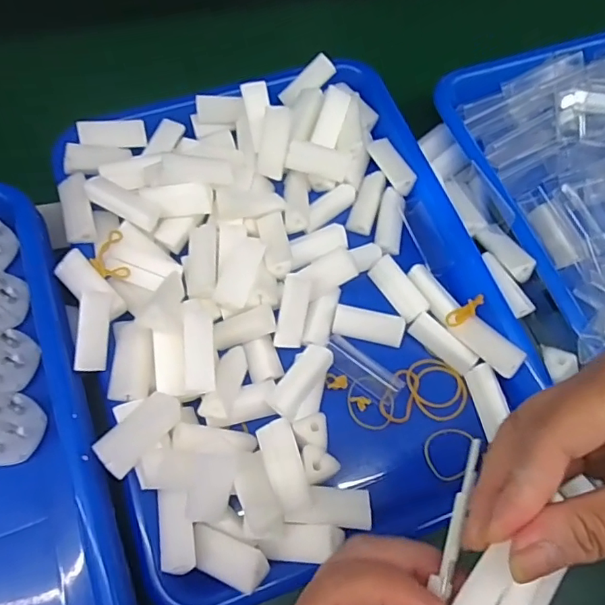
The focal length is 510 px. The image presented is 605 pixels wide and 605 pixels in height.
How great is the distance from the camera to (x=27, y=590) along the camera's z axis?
0.256 meters

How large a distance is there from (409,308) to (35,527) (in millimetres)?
255

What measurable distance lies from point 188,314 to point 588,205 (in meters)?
0.287

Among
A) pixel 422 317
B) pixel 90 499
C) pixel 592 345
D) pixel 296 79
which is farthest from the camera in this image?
pixel 296 79

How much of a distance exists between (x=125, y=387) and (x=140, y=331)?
0.033m

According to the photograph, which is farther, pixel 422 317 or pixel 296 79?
pixel 296 79

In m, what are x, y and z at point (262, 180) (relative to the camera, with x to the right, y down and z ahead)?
(-0.028, -0.086, 0.365)

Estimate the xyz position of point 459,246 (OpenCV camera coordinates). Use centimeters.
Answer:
(10.4, -3.7, 34.6)

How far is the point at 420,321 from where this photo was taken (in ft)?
1.111

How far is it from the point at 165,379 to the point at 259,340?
64 millimetres

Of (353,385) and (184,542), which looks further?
(353,385)

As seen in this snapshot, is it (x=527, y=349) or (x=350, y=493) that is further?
(x=527, y=349)

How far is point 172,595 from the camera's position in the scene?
0.253m

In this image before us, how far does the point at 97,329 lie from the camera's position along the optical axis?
0.952 feet

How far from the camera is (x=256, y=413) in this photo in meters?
0.304

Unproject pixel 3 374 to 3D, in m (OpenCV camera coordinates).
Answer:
(-0.171, 0.041, 0.290)

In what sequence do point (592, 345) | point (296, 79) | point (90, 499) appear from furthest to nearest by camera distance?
point (296, 79)
point (592, 345)
point (90, 499)

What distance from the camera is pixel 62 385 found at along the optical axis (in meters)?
0.275

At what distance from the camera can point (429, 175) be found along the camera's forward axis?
364 mm

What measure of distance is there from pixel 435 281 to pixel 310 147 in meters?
0.125

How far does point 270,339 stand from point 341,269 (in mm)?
63

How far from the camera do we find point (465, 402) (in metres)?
0.324

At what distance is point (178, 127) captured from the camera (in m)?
0.377
